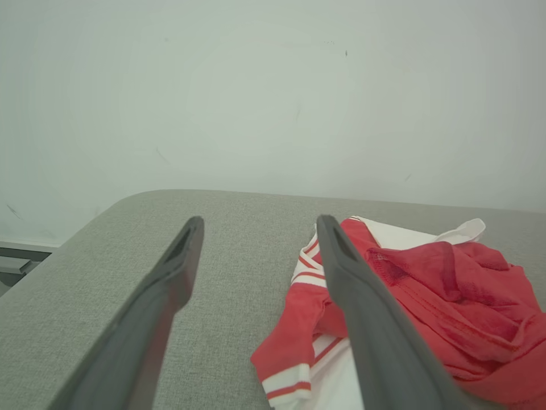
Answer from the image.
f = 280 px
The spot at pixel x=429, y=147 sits 62cm from the camera.
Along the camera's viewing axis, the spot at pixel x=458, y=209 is 48cm out.
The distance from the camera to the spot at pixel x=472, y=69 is 56cm.
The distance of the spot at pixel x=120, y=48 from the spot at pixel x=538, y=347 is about 76cm.
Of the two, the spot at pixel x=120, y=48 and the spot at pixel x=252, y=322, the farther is the spot at pixel x=120, y=48.
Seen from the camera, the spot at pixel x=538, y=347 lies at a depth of 18cm.
